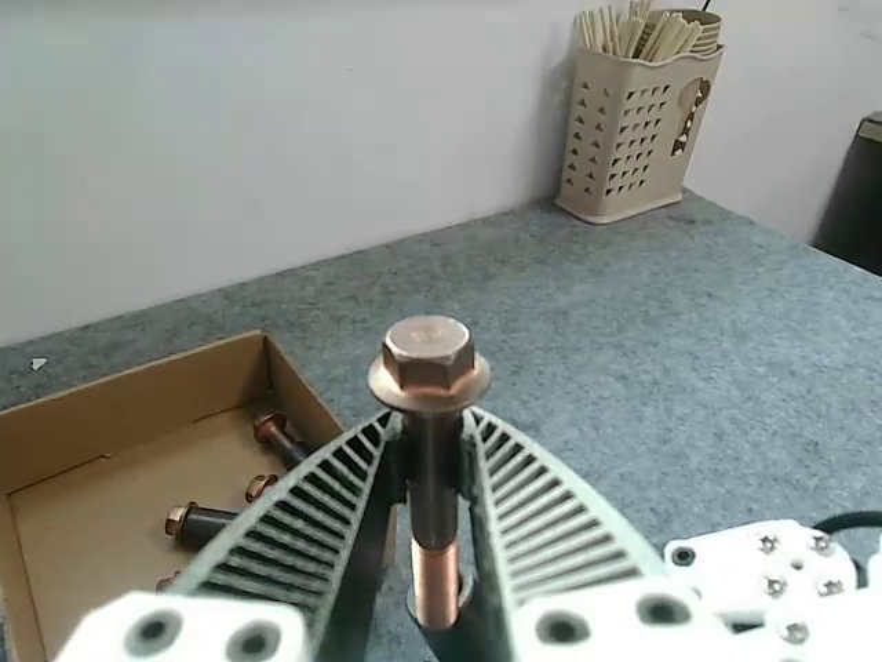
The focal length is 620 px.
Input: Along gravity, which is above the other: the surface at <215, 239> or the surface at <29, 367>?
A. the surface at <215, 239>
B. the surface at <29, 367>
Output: A. the surface at <215, 239>
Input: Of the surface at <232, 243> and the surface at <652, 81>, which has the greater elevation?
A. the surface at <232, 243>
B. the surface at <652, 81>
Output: B. the surface at <652, 81>
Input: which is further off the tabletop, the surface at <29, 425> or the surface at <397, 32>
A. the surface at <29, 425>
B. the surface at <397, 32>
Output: B. the surface at <397, 32>
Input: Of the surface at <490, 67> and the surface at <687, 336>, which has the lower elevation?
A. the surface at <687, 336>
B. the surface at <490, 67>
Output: A. the surface at <687, 336>
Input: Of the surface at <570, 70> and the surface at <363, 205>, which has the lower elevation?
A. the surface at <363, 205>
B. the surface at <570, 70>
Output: A. the surface at <363, 205>
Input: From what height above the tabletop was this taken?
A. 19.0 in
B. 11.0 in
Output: B. 11.0 in
